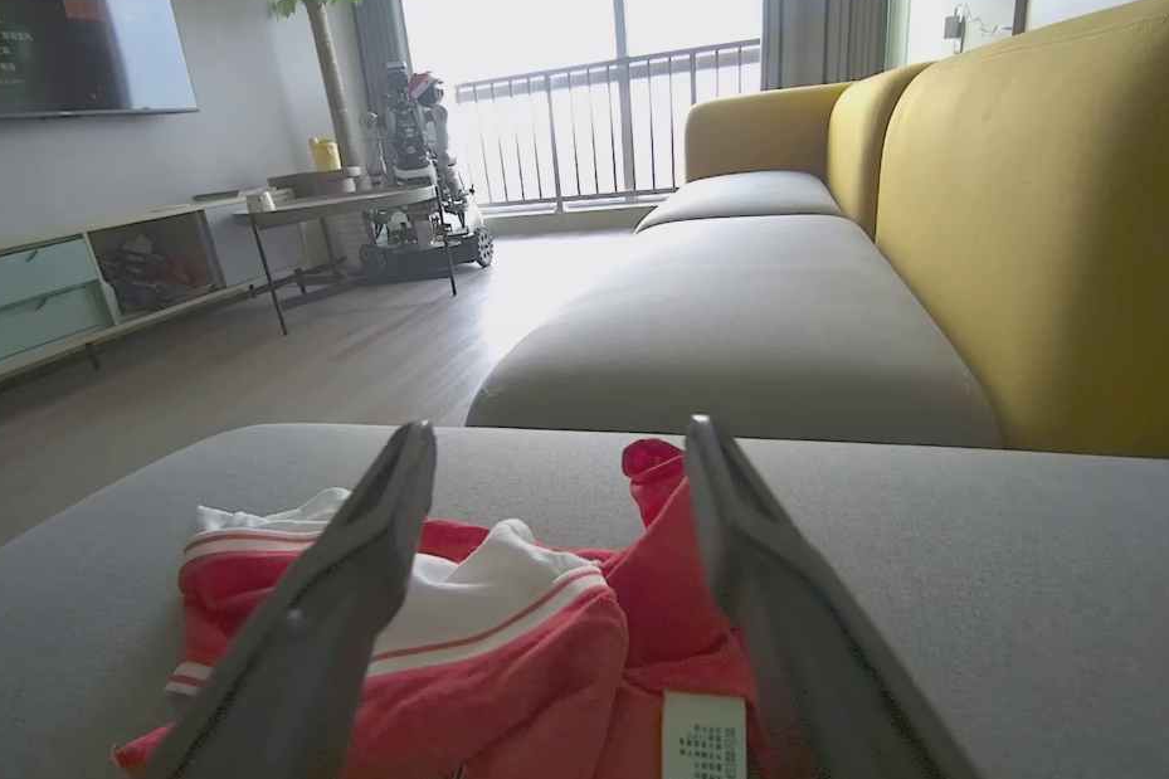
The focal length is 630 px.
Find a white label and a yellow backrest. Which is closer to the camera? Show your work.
White label: pixel (702, 720), depth ≈ 18.1 cm
Yellow backrest: pixel (1116, 191), depth ≈ 43.8 cm
Depths: 18.1 < 43.8
Answer: white label
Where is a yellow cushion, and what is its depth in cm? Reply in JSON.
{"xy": [858, 122], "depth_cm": 153.5}
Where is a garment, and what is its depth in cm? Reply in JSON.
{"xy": [540, 641], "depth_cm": 19.2}
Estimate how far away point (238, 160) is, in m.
2.803
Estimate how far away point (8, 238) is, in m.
1.789
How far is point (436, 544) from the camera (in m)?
0.321
